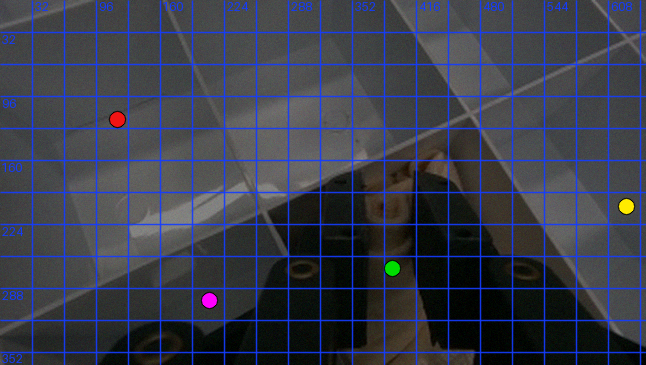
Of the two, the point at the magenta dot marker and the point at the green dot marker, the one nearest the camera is the point at the green dot marker.
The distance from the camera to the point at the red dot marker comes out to 6.5 inches.
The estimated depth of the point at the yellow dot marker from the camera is 5.7 inches.
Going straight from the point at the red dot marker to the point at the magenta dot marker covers 3.2 inches.
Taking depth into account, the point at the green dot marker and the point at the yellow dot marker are 4.4 inches apart.
